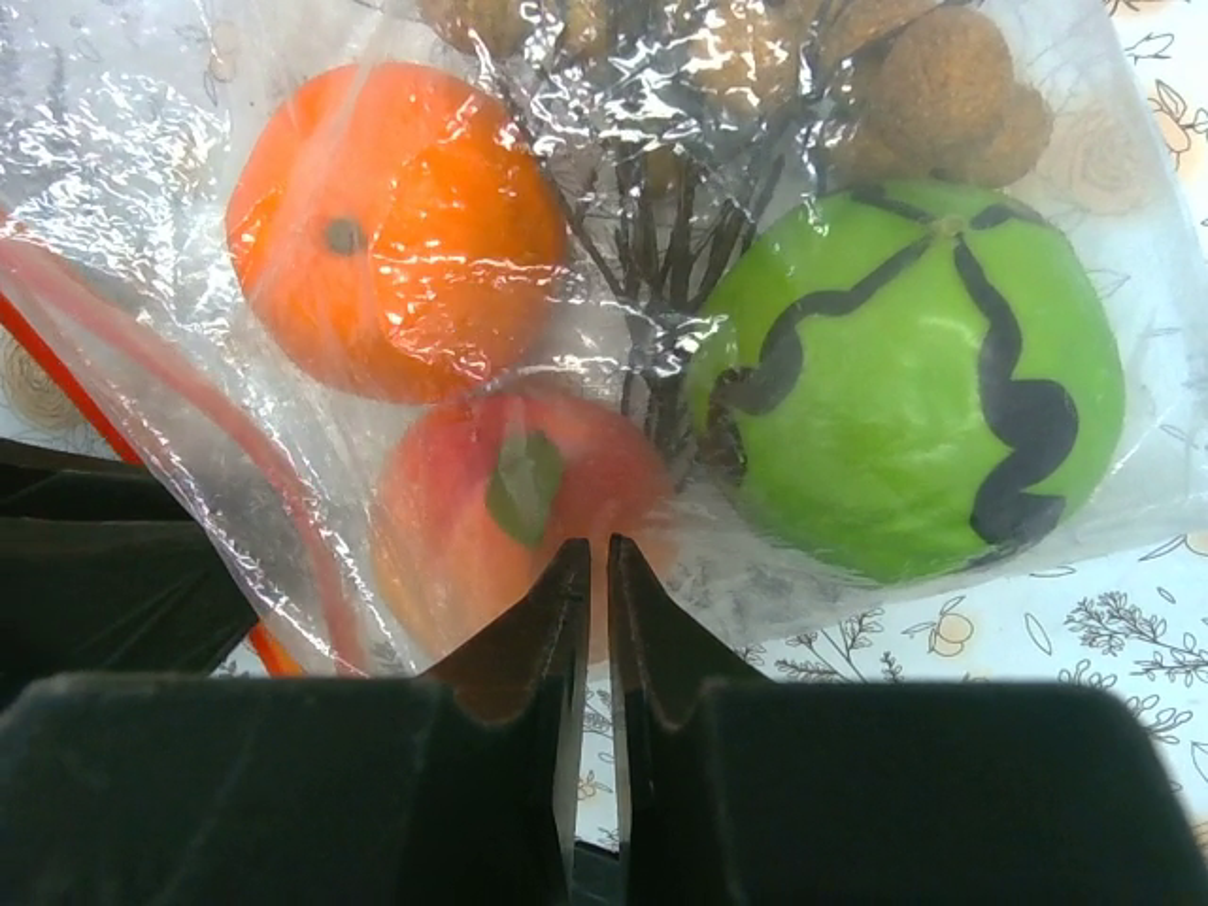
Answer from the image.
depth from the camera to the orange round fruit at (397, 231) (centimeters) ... 15
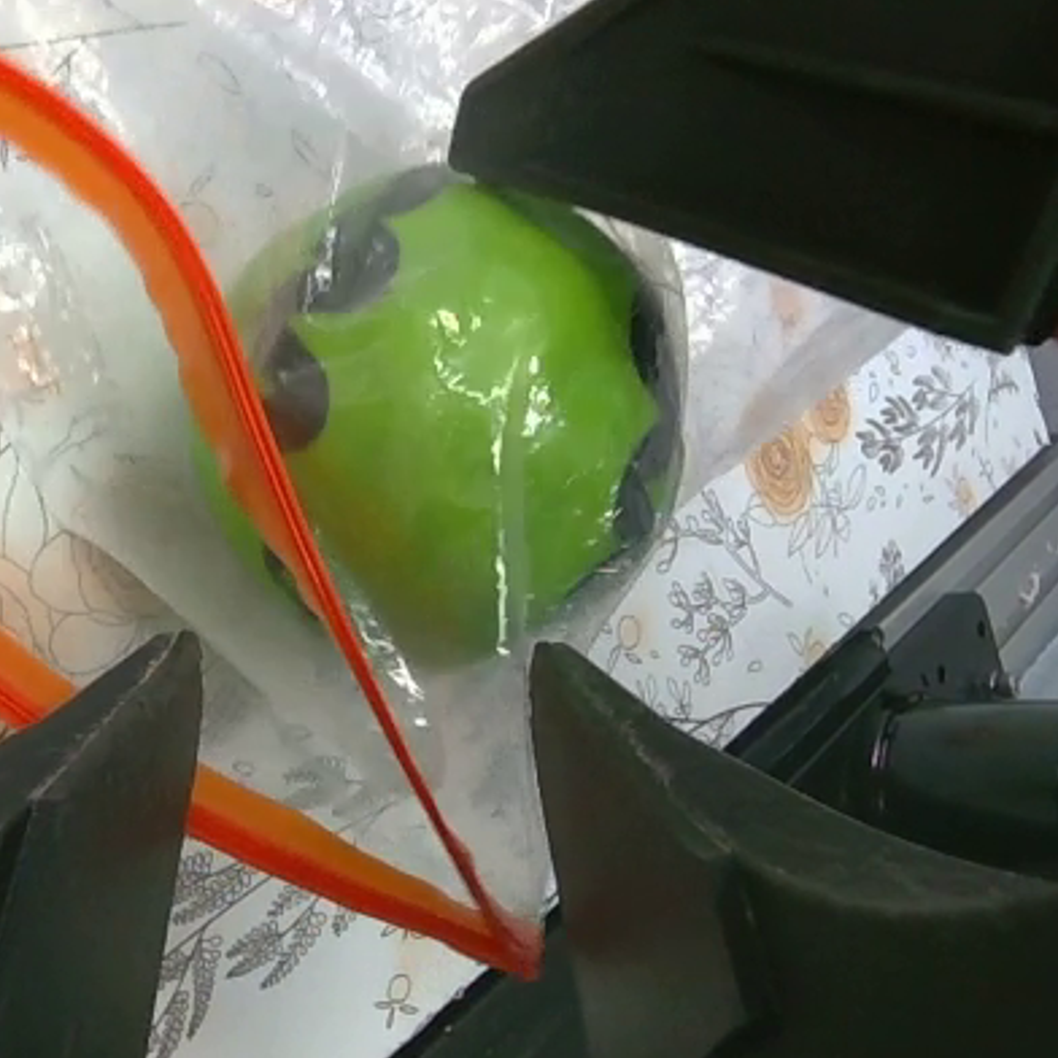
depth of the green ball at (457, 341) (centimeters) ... 14
